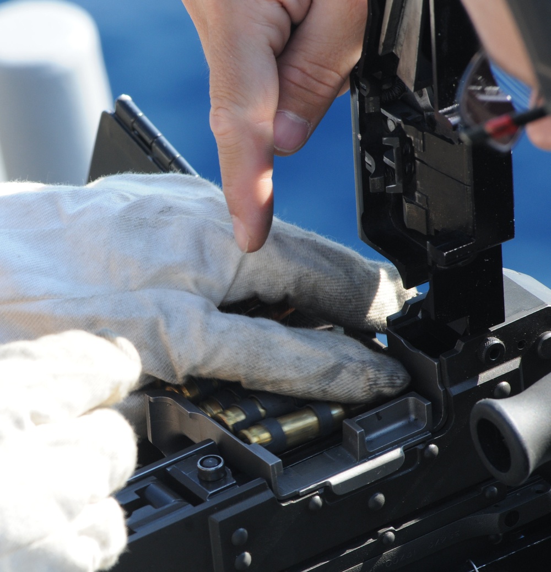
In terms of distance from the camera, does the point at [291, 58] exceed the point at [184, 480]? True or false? True.
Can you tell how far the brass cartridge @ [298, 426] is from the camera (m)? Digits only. 0.495
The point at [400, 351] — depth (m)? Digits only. 0.520
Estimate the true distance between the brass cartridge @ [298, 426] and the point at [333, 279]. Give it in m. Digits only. 0.076
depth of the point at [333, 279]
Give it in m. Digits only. 0.540
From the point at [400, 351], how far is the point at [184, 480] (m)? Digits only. 0.110
